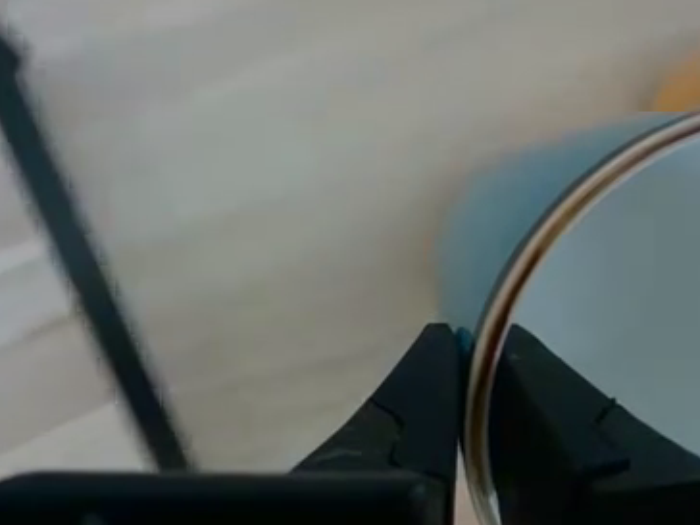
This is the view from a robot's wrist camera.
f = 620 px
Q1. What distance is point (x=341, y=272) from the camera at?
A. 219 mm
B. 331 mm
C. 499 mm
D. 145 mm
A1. A

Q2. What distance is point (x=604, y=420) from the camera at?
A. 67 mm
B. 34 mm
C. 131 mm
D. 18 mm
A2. A

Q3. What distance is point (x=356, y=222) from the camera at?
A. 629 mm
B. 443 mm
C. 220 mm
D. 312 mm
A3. C

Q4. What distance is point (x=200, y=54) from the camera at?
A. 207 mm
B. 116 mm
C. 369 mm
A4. A

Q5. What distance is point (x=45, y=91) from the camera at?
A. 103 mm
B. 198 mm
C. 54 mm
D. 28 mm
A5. B

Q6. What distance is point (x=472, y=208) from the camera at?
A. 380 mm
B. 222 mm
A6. B

